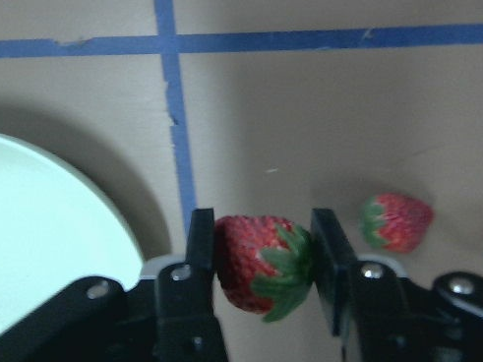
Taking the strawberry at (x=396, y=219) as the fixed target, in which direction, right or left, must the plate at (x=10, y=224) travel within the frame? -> right
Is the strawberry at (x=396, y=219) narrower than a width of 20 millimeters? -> nope
